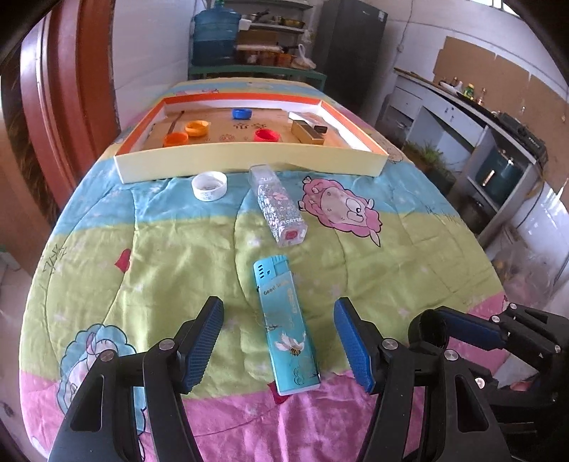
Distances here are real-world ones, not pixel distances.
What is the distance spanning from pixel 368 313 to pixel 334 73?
243.4 cm

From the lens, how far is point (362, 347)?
2.96 inches

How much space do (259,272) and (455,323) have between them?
133mm

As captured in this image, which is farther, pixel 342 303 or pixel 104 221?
pixel 104 221

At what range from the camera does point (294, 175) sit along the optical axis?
0.22 meters

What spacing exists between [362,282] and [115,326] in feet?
0.55

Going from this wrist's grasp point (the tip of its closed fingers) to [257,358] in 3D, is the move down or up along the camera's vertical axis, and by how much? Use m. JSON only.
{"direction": "down", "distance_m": 0.027}

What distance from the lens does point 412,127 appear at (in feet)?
3.76

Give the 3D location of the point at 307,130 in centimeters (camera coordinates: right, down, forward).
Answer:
(3.5, -14.5, 25.5)

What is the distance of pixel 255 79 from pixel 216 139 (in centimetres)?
58.0

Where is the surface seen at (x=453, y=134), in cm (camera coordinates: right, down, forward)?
(126.1, -78.9, 107.1)

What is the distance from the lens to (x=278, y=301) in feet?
0.39

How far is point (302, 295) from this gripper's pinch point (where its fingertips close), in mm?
14

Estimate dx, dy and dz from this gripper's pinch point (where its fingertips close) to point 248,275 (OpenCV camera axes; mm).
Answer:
(-20, -14, 8)

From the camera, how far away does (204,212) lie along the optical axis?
16.4 cm

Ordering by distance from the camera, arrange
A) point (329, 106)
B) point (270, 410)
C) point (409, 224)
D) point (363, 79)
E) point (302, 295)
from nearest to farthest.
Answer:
point (270, 410) < point (302, 295) < point (409, 224) < point (329, 106) < point (363, 79)

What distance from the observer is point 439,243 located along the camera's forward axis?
190mm

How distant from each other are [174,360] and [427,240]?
231 mm

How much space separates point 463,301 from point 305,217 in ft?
0.56

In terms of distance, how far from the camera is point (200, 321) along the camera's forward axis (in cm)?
9.1

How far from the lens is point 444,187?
1021 millimetres

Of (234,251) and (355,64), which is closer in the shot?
(234,251)

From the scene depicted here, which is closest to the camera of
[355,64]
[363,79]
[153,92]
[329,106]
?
[329,106]

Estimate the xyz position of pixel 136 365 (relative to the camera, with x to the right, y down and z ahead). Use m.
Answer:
(-0.056, 0.047, 0.062)

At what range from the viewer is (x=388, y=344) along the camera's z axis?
7.3cm

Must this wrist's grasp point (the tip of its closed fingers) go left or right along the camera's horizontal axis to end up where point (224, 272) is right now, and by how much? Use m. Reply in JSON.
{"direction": "left", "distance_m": 0.036}

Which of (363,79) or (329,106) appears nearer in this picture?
(329,106)
